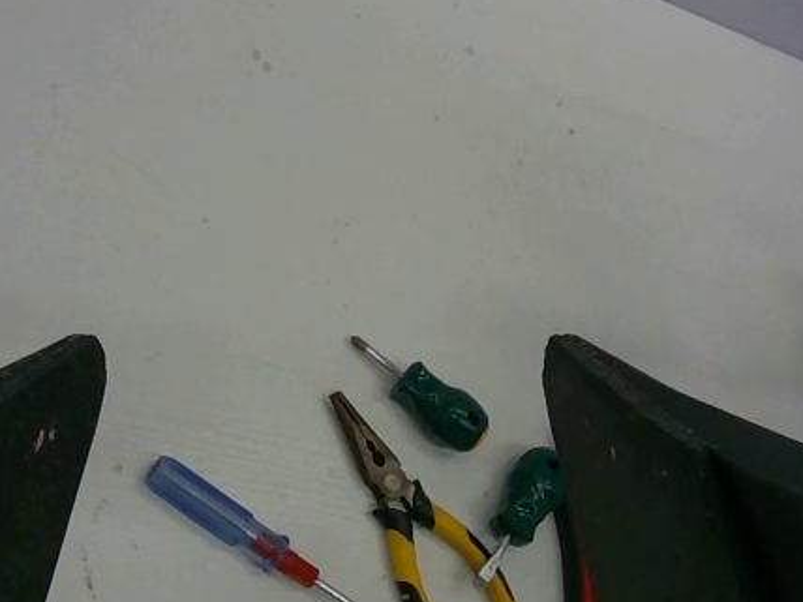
**In the camera view, is neither 'the gripper is right of the blue screwdriver at (237, 516)' nor 'the blue screwdriver at (237, 516) is left of the gripper' false?**
Yes.

**If you edit the photo so the green screwdriver at (430, 400) and the blue screwdriver at (237, 516) trade places, would the green screwdriver at (430, 400) then be on the right or left of the blue screwdriver at (237, 516)?**
Left.

